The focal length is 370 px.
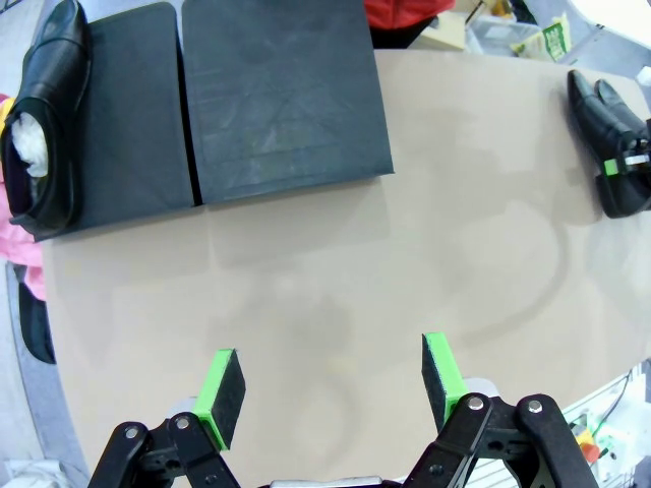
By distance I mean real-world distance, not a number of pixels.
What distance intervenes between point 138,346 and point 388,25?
66.7cm

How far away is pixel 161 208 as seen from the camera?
36.6 centimetres

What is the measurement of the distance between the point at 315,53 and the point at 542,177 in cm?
39.1

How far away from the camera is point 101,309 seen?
1.311 feet

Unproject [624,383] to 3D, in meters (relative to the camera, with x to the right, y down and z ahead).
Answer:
(0.710, 0.321, 0.633)

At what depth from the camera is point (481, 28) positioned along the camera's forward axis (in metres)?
1.458

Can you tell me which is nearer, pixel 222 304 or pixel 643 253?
pixel 222 304

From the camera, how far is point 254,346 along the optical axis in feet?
1.385

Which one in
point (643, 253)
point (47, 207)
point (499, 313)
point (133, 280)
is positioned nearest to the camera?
point (47, 207)

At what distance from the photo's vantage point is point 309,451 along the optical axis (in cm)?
41.4

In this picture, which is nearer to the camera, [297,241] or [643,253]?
[297,241]

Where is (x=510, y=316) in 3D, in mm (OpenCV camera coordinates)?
(257, 94, 470)

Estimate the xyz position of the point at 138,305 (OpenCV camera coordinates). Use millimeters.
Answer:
(-230, 68, 408)

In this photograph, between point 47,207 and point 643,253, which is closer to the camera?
point 47,207

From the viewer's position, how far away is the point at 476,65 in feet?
1.682

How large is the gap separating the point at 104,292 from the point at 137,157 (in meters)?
0.178

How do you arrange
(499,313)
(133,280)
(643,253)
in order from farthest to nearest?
1. (643,253)
2. (499,313)
3. (133,280)

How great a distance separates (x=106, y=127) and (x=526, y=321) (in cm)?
59.6

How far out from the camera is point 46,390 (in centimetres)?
114.8

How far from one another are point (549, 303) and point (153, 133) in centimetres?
57.5

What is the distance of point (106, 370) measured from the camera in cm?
39.1

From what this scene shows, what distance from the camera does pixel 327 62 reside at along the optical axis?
375mm

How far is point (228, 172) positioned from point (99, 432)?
14.86 inches
